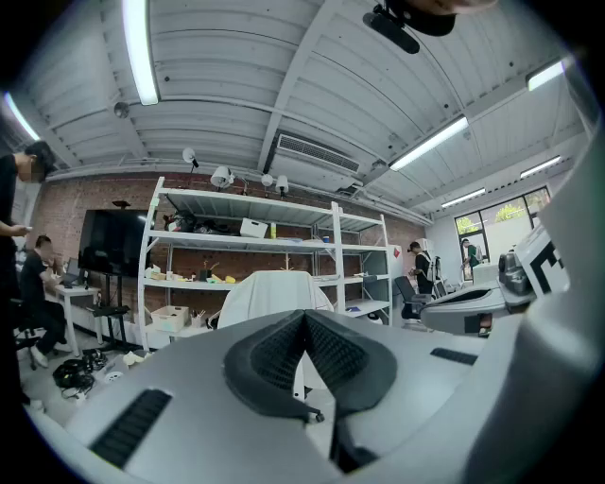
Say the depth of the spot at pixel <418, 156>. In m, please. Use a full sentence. In camera coordinates, the spot at pixel <418, 156> has a depth of 1.383 metres.
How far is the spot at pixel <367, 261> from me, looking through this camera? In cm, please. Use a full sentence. Relative to the camera, the spot at pixel <367, 261> sits at a depth of 240.6 centimetres.
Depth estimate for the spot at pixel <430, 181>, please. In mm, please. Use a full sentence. Looking through the camera, the spot at pixel <430, 181> is about 2427 millimetres away.
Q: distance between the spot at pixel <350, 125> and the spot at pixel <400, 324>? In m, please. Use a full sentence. As the crow flies, the spot at pixel <350, 125> to the spot at pixel <400, 324> is 3.155 metres.
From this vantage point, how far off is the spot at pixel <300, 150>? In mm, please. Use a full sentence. In camera coordinates, the spot at pixel <300, 150> has a depth of 1590 millimetres.
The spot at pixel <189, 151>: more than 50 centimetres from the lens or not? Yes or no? yes
